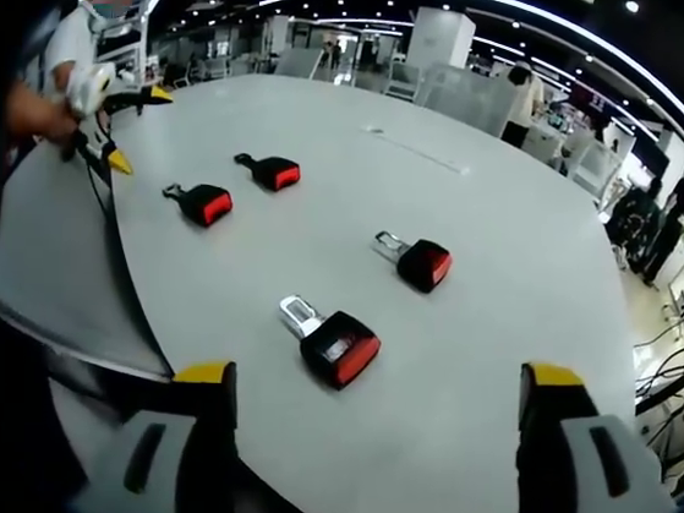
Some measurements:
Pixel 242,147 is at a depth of 46 cm.
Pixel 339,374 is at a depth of 17 cm.
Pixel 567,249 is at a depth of 35 cm.
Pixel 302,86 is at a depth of 107 cm.
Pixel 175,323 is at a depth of 20 cm.
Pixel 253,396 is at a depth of 17 cm.
